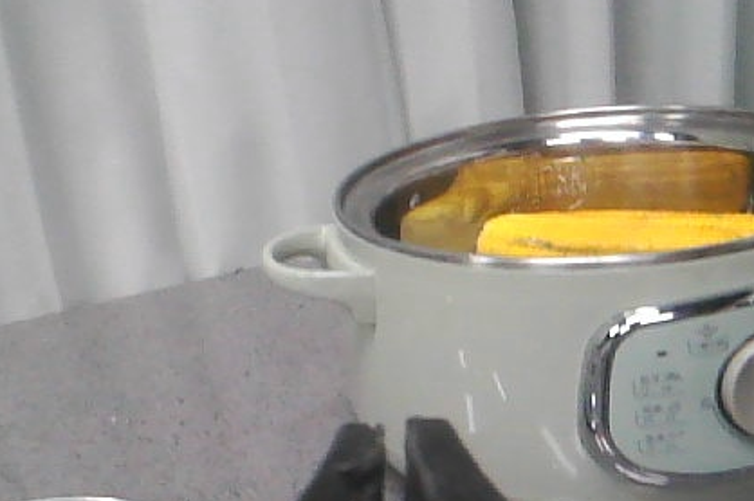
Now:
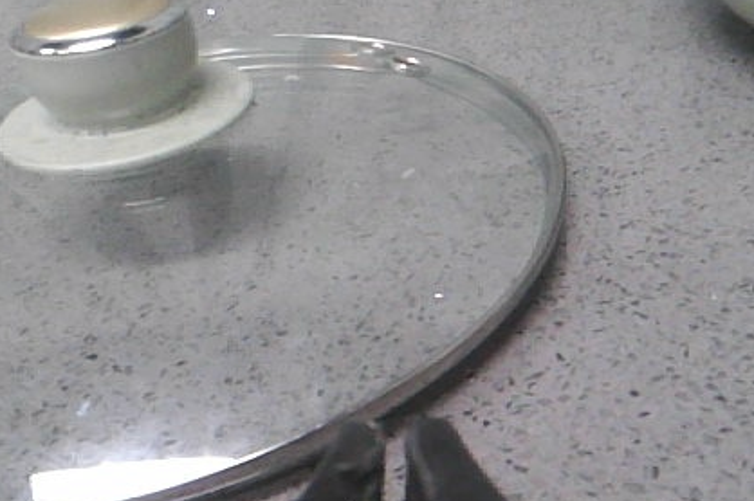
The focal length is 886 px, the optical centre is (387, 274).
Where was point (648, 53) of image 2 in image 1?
hidden
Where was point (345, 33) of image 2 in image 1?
[97, 476]
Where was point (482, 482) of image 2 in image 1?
on the gripper
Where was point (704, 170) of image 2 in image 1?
out of view
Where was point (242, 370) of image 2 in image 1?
out of view
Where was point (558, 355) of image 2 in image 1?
out of view
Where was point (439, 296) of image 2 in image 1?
out of view
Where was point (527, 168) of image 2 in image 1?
out of view
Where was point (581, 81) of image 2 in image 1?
out of view
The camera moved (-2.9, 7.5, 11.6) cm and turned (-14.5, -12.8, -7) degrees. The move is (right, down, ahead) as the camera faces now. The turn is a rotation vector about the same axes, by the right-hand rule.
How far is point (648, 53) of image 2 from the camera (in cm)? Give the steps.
Match in image 1: hidden, so can't triangulate
Estimated depth ≈ 33.1 cm
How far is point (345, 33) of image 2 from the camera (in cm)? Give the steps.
Match in image 1: (97, 476)
Lens distortion: small
With the camera's turn undone = (97, 476) rotated by (14.5, 12.8, 7) degrees = (301, 222)
Disparity in y = 222 - 33 = 189 px
Pixels from centre = 222 - 274 = -52 px
Depth = (focal length · move down - pixels from centre · move ahead) / disparity = (886 · 7.5 - (-52) · 11.6) / 189 = (6645 - (-603.2)) / 189 = 7248.2 / 189 = 38.4 cm
